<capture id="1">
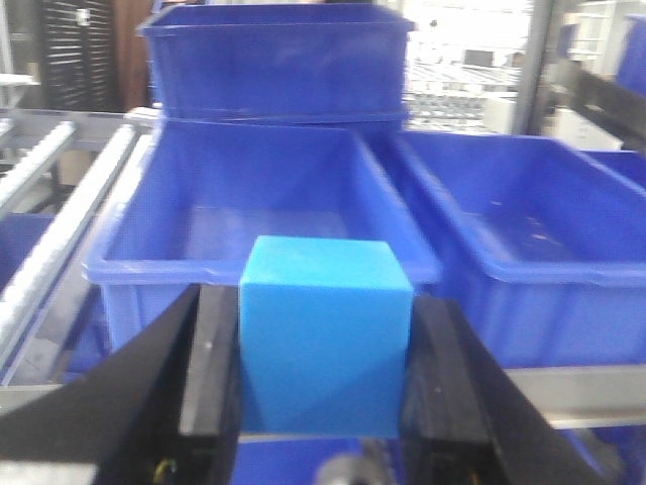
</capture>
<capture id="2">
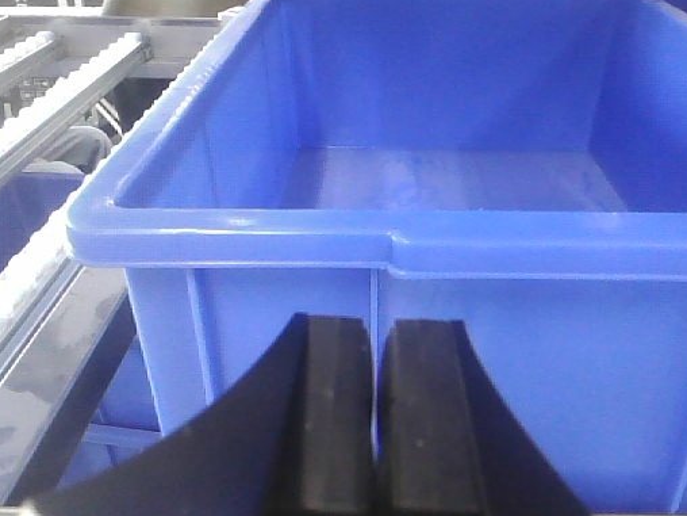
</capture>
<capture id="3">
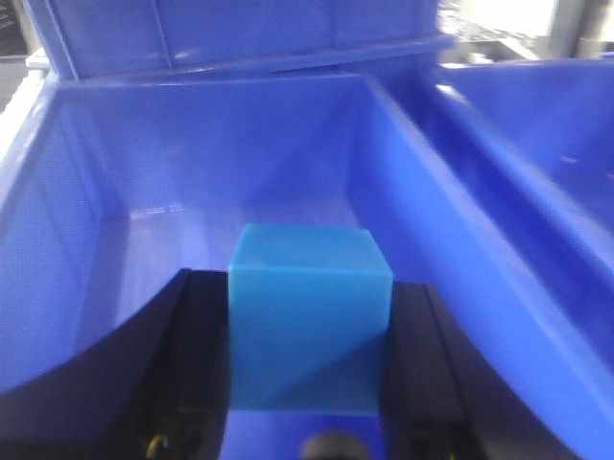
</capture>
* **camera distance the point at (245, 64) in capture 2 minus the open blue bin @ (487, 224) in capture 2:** 221 millimeters.
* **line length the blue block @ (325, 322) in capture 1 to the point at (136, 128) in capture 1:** 1251 millimeters.
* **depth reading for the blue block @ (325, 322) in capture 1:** 101 millimeters.
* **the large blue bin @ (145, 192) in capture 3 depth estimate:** 560 millimeters.
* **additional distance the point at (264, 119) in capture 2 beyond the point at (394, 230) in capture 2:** 277 millimeters.
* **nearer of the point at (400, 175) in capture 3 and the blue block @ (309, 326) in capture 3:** The blue block @ (309, 326) in capture 3.
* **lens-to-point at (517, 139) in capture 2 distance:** 677 millimeters.
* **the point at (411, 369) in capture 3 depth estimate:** 81 millimeters.
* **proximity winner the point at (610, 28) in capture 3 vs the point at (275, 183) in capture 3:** The point at (275, 183) in capture 3.
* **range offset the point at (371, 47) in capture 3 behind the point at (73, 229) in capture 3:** 80 millimeters.
